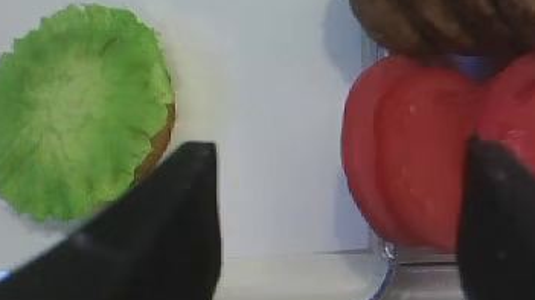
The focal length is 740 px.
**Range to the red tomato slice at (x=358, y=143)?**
About 29.8 centimeters.

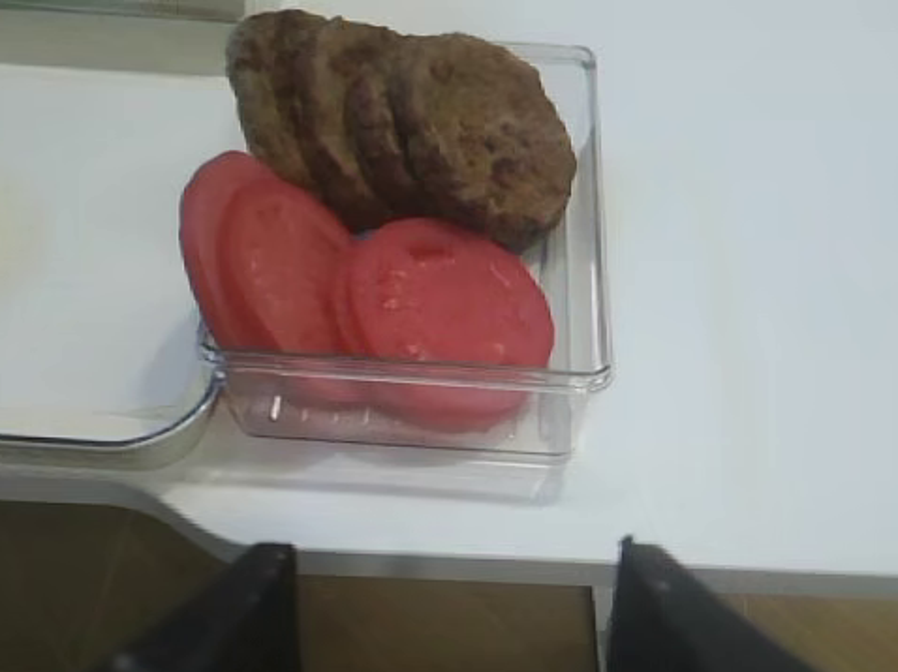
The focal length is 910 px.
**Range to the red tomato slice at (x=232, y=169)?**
About 31.6 centimeters.

